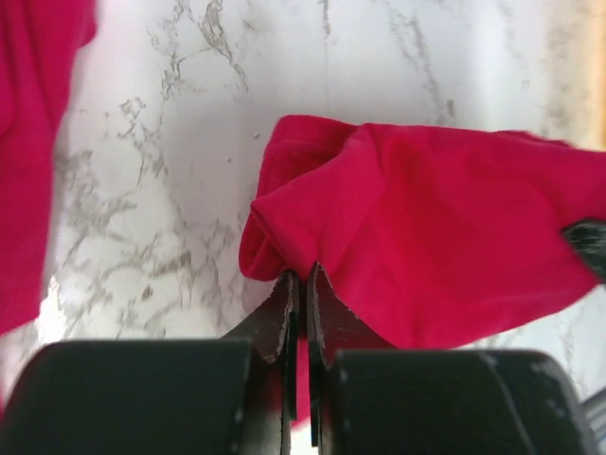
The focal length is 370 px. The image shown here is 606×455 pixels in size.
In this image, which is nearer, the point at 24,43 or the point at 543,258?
the point at 24,43

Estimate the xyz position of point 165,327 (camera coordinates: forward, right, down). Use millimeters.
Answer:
(224, -87, 60)

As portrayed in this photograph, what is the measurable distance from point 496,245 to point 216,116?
0.560ft

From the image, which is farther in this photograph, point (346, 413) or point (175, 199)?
point (175, 199)

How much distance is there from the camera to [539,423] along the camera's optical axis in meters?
0.029

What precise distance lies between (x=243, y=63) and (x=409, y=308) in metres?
0.166

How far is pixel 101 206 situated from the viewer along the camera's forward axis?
0.646ft

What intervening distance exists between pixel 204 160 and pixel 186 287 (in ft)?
0.254

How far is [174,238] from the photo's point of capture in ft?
0.713

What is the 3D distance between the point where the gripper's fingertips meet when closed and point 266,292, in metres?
0.108

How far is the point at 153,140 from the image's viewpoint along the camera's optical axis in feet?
0.665

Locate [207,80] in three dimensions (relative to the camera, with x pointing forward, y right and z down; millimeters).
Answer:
(209, -57, -84)

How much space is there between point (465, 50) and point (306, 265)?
0.820 ft

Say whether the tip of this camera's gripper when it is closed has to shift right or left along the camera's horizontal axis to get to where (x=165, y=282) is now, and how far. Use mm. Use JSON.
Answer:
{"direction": "left", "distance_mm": 83}

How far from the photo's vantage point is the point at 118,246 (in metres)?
0.205

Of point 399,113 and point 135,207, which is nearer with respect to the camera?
point 135,207

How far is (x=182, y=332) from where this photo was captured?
23.0 cm

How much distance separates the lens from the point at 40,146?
160mm

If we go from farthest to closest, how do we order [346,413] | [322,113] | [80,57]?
[322,113]
[80,57]
[346,413]

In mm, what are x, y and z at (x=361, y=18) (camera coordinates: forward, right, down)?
(245, 35, -140)

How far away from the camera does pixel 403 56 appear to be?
26.5 centimetres

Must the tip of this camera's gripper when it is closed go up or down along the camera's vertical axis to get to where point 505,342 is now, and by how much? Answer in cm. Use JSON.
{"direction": "down", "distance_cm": 10.1}

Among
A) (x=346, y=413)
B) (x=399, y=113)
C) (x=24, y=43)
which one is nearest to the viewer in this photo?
(x=346, y=413)

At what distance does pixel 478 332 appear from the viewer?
19.8cm

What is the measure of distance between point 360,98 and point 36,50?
0.596 ft

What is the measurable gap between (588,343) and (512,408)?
57.7cm

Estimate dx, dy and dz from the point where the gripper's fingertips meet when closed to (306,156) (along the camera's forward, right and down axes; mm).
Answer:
(31, 1, -54)
